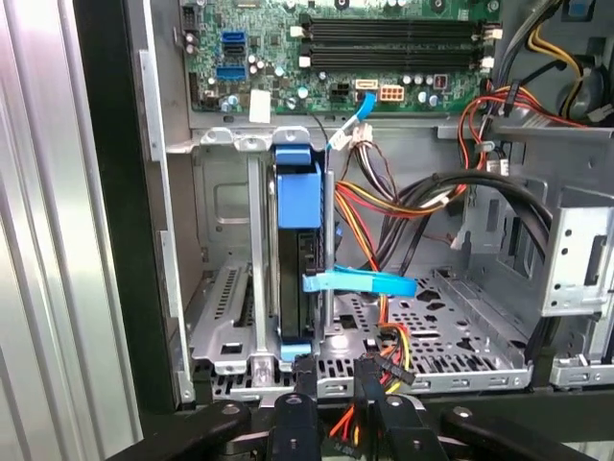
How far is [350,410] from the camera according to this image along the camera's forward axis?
7.50 inches

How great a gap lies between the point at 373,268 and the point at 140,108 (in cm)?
19.2

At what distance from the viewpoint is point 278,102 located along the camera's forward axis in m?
0.303

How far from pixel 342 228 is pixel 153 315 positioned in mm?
200

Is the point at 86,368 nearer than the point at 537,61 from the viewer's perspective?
No

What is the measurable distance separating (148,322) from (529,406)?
20.9 centimetres

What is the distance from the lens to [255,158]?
18.1cm

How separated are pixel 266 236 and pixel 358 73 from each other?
175mm

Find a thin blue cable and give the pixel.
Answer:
(360, 280)

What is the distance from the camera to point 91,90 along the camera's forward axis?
15.0 centimetres

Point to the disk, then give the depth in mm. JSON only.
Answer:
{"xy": [295, 206], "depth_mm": 186}

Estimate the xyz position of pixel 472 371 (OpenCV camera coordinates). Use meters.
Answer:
(0.099, 0.081, 0.225)

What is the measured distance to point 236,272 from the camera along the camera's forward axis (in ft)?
1.079

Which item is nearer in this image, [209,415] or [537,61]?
[209,415]

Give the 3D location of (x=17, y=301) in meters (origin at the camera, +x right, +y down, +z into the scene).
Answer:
(-0.274, 0.063, 0.356)

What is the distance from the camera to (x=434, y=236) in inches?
14.16

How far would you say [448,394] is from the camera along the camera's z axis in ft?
0.687

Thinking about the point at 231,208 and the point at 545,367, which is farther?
the point at 231,208

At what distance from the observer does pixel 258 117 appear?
0.254m
